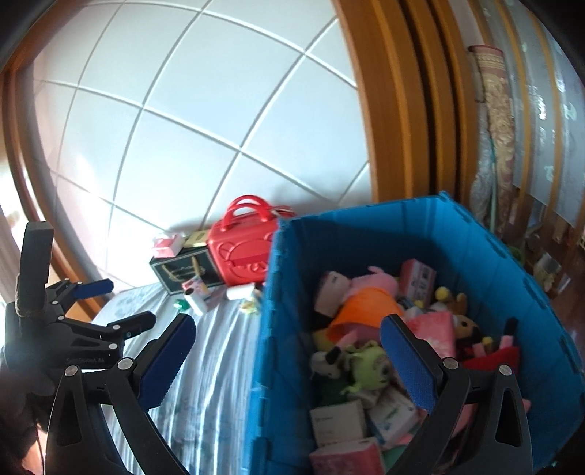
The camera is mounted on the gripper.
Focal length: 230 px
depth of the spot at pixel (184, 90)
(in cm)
57.0 cm.
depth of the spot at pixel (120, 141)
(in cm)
61.6 cm.
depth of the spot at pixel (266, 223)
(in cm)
66.8 cm.
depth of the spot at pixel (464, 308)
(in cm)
34.2 cm.
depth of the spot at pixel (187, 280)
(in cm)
82.1 cm.
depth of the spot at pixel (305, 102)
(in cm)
64.7 cm.
